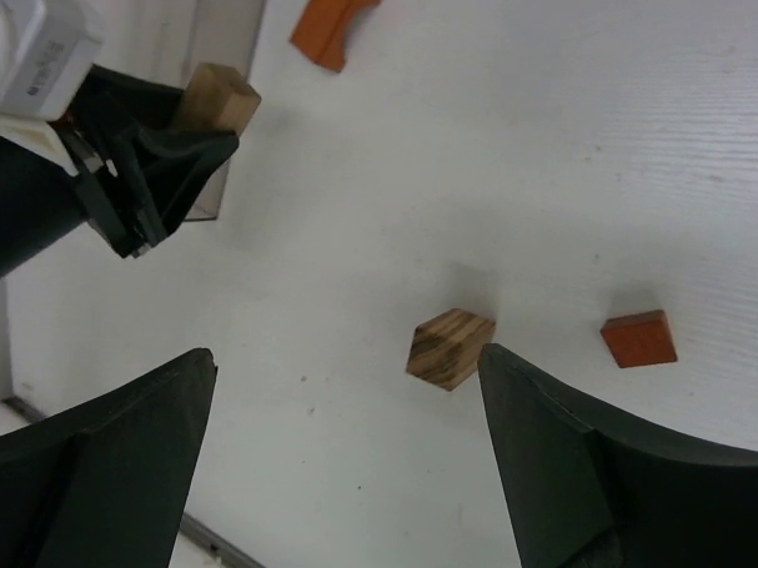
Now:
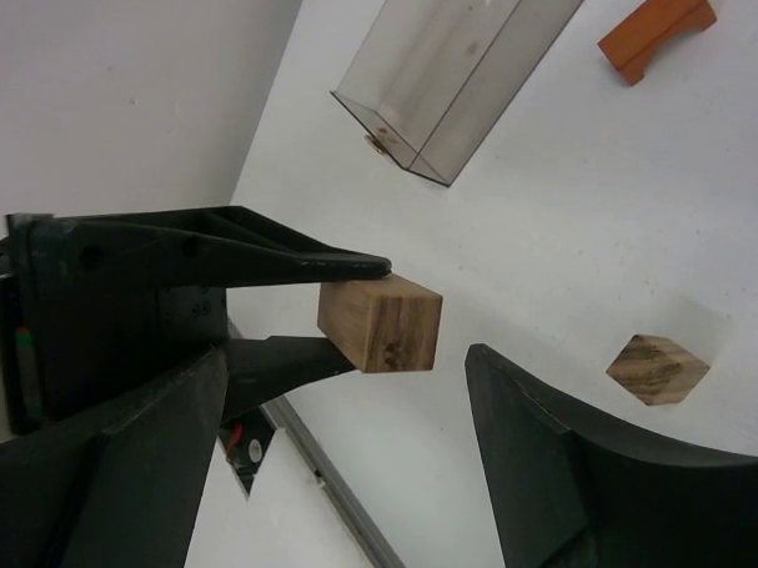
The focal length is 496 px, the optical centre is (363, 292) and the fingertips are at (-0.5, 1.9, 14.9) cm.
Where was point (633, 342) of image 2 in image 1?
[417, 336]
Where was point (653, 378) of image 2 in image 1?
[444, 364]
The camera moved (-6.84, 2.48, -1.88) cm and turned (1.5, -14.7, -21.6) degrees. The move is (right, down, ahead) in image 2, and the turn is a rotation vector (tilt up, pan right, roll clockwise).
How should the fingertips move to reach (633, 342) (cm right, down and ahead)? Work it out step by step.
Same point in image 1: (417, 336)
Lens distortion: small
With the camera's turn undone = (417, 336) rotated by (-1.5, 14.7, 21.6) degrees = (525, 394)
Disparity in x = 525 − 633 = -108 px
Pixels from centre = 525 − 363 = 162 px
Depth = (focal length × move right − pixels from centre × move ahead) / disparity = (496 × (-6.84) − 162 × (-1.88)) / (-108) = (-3392.64 − (-304.56)) / (-108) = -3088.08 / (-108) = 28.6 cm
Right of the camera ≈ 15.8 cm
Down from the camera ≈ 2.9 cm
From the fingertips = (right, down, depth) − fingertips = (15.8, 2.9, 28.6) − (-0.5, 1.9, 14.9) = (16.3, 1.0, 13.7) cm
Between the fingers? no
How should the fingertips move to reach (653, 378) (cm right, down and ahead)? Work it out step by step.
Same point in image 1: (444, 364)
Lens distortion: small
With the camera's turn undone = (444, 364) rotated by (-1.5, 14.7, 21.6) degrees = (542, 434)
Disparity in x = 542 − 653 = -111 px
Pixels from centre = 542 − 363 = 179 px
Depth = (focal length × move right − pixels from centre × move ahead) / disparity = (496 × (-6.84) − 179 × (-1.88)) / (-111) = (-3392.64 − (-336.52)) / (-111) = -3056.12 / (-111) = 27.5 cm
Right of the camera ≈ 16.3 cm
Down from the camera ≈ 4.9 cm
From the fingertips = (right, down, depth) − fingertips = (16.3, 4.9, 27.5) − (-0.5, 1.9, 14.9) = (16.8, 3.0, 12.6) cm
Between the fingers? no
